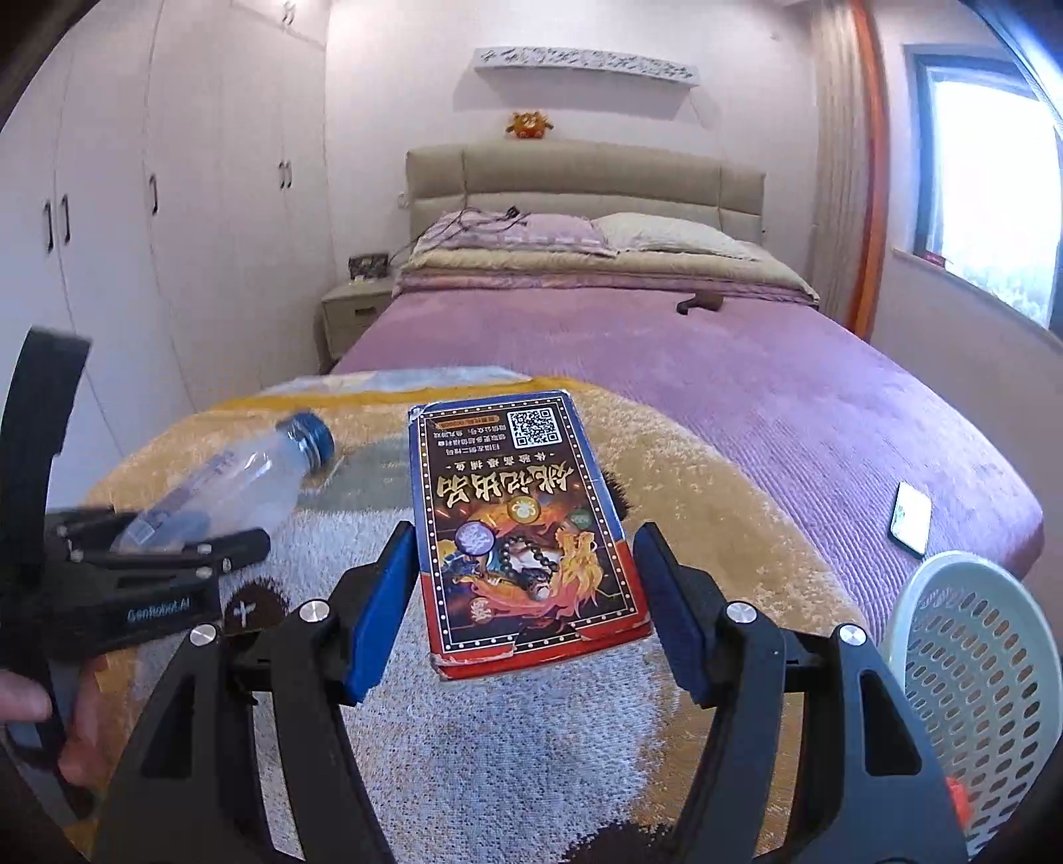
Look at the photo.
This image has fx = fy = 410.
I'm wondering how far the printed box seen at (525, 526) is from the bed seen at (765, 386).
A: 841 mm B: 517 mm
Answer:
A
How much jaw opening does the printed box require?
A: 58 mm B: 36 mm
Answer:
A
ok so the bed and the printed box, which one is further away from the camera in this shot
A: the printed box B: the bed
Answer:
B
